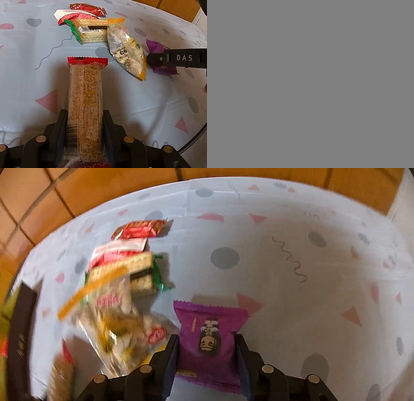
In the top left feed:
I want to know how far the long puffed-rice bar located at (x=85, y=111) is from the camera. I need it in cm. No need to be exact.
10
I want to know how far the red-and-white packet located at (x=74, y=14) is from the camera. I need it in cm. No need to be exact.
21
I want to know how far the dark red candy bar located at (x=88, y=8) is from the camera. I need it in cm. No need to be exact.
25
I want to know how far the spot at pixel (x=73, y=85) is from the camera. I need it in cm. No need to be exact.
11
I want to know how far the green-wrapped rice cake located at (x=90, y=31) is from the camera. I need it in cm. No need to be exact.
19
